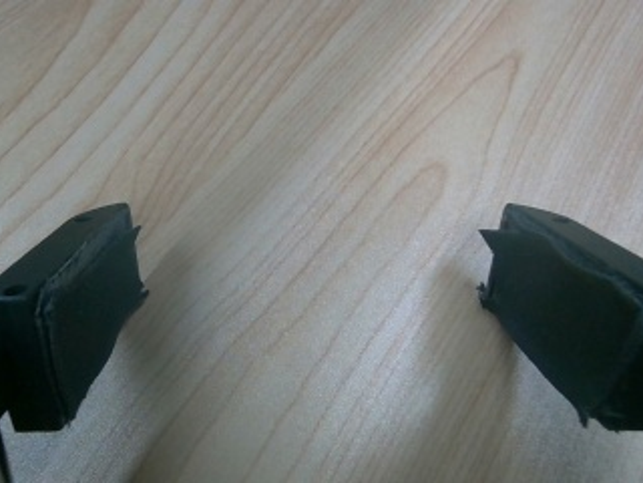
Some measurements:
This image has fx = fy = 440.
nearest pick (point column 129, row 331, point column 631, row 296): point column 631, row 296
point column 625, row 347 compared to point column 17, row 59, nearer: point column 625, row 347
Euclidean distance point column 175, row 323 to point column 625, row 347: 3.4 inches
